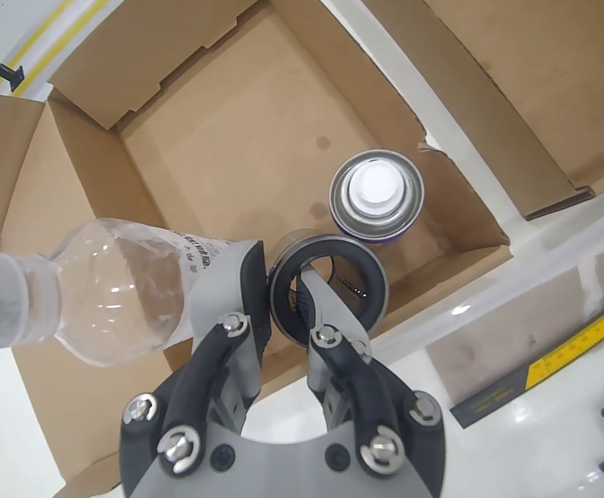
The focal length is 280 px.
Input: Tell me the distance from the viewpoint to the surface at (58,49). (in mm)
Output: 1481
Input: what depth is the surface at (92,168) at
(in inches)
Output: 8.8
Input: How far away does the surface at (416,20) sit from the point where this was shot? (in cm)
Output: 18.4
